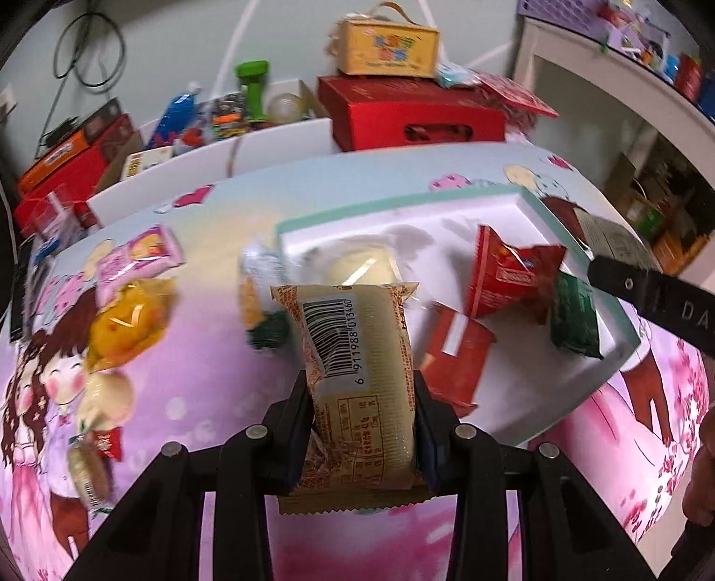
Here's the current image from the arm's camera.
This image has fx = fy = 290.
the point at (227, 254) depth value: 26.0 cm.
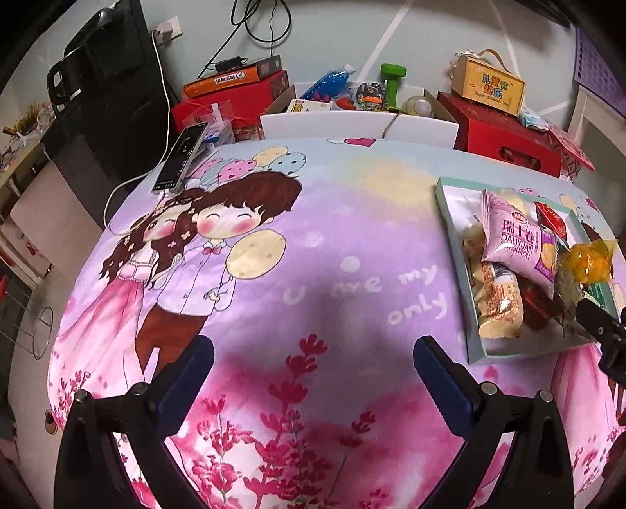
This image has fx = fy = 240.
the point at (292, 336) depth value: 20.2 cm.
